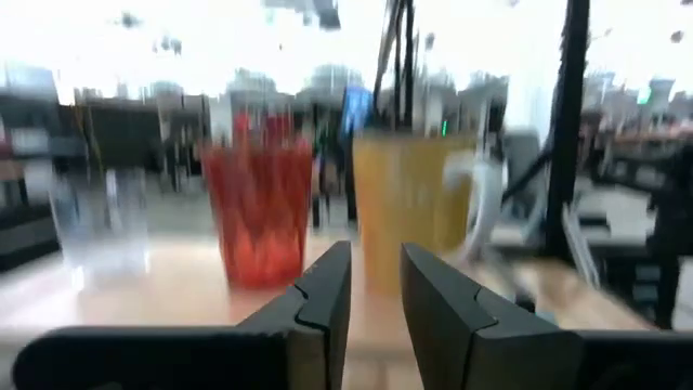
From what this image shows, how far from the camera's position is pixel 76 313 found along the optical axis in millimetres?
251

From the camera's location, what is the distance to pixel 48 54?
3.940 metres

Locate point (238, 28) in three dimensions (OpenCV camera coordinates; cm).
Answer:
(-146.7, -225.3, 464.3)

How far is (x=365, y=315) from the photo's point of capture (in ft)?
0.799

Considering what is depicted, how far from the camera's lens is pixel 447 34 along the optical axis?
14.138ft

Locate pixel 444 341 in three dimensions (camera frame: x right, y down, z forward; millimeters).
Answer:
(19, 28, 69)

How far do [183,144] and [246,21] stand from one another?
77.18 inches

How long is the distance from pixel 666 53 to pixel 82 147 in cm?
656.0

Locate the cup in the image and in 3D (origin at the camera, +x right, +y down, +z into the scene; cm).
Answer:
(258, 211), at (-6.7, 1.0, 26.0)

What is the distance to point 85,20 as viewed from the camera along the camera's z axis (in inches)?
159.05

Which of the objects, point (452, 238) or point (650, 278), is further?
point (650, 278)

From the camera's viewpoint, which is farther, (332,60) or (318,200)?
(332,60)

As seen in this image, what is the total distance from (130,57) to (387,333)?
18.219 ft

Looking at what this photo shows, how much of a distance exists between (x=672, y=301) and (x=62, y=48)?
5.516m

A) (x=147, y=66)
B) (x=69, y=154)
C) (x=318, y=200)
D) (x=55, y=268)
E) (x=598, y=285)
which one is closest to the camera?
(x=55, y=268)

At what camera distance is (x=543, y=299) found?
549mm

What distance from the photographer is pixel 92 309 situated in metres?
0.257

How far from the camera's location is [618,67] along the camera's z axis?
4077 mm
